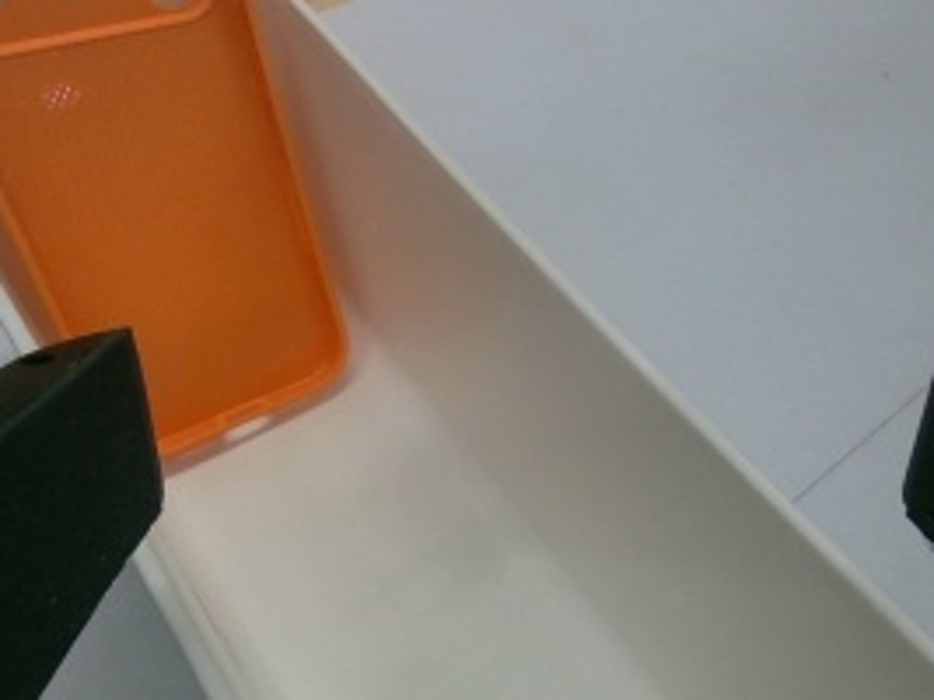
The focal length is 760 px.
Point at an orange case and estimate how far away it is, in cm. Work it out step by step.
Location: (169, 211)
Endpoints: (12, 240), (284, 129)
Apparent size = sqrt((284 - 12)^2 + (240 - 129)^2) = 294 px
Real size: about 7.4 cm
Distance from the camera = focal length * real size / apparent size = 760 * 7.4 / 294 = 19.1 cm
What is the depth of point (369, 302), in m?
0.238
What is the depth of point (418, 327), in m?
0.217
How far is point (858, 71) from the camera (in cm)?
37.3
